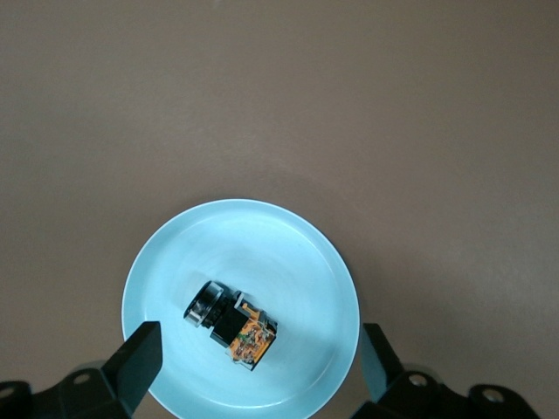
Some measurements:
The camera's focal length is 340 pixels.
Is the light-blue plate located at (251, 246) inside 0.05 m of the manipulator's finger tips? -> no
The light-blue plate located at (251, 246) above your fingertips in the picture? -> yes
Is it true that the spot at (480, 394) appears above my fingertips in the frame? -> no
